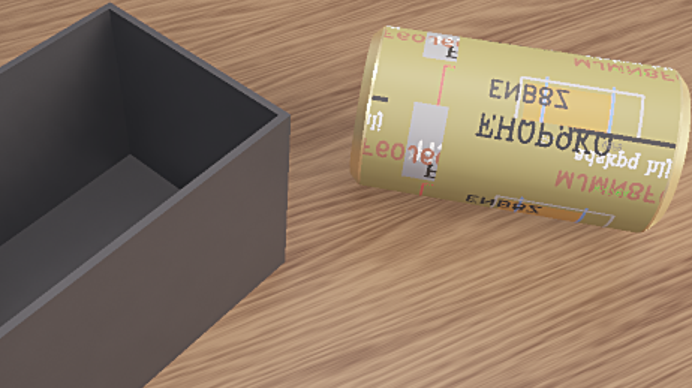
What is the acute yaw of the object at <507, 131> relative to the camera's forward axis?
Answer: 85°
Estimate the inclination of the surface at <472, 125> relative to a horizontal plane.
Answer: 49°
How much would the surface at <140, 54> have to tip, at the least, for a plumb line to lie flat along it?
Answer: 0°
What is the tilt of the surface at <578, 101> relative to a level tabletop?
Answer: 22°
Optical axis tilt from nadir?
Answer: 42°
